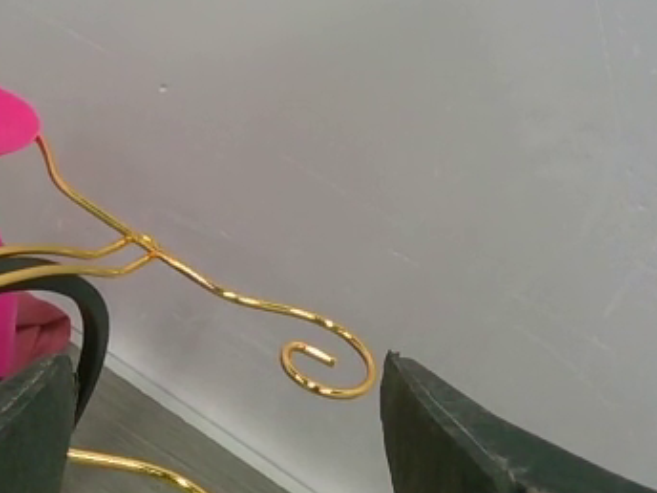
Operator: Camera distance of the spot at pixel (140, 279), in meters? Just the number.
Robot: 0.589
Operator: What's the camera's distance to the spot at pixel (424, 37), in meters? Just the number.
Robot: 0.438
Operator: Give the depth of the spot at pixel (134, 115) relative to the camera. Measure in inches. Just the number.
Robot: 20.8
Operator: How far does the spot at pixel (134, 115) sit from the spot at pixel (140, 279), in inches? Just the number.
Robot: 5.3
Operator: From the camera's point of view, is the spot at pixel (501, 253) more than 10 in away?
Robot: Yep.
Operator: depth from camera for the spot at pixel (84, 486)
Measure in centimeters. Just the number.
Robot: 50.7
